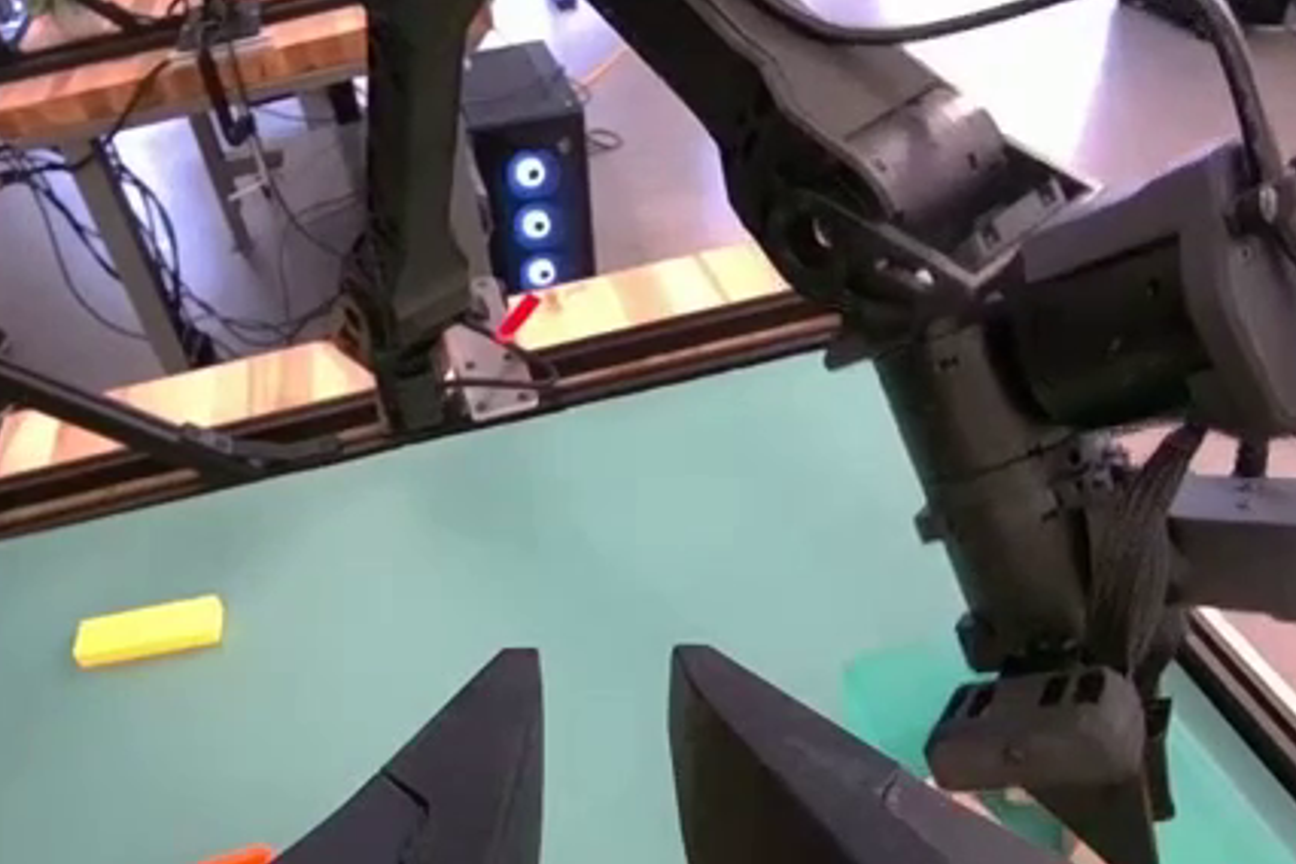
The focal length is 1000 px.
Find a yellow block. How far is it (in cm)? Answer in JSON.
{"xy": [168, 628], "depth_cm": 63.1}
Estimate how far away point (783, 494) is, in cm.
65.4
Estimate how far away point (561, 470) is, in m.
0.703
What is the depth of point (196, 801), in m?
0.550
